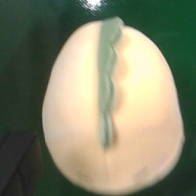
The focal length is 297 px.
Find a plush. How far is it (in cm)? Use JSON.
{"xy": [137, 117], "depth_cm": 13.4}
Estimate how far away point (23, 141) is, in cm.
9.5
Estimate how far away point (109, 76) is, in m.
0.13
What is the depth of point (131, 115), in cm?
13.3
